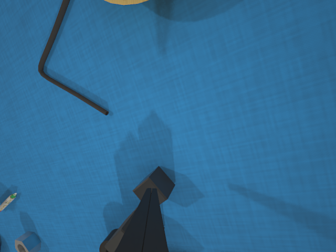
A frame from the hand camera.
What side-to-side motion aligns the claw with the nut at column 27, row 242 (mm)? 245 mm to the left
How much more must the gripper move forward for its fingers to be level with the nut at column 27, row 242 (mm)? 91 mm
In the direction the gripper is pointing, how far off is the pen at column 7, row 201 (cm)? 12.5 cm
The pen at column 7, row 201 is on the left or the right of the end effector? left
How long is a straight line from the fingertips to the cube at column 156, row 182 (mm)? 29 mm
